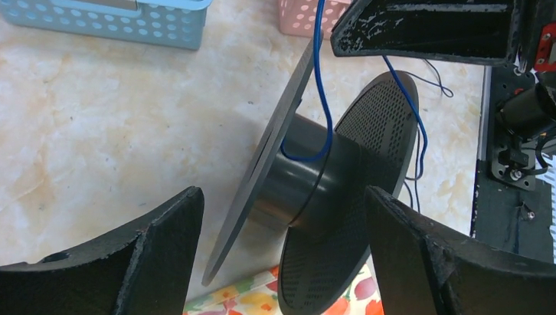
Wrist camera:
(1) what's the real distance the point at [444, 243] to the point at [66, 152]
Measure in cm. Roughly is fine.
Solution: about 34 cm
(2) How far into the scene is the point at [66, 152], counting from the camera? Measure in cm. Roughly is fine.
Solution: about 31 cm
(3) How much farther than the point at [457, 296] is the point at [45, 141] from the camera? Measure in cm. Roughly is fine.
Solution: about 24 cm
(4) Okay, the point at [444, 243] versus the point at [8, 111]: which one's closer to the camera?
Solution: the point at [444, 243]
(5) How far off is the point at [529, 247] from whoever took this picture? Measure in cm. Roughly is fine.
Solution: about 40 cm
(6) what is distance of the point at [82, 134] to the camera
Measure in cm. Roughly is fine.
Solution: about 32 cm
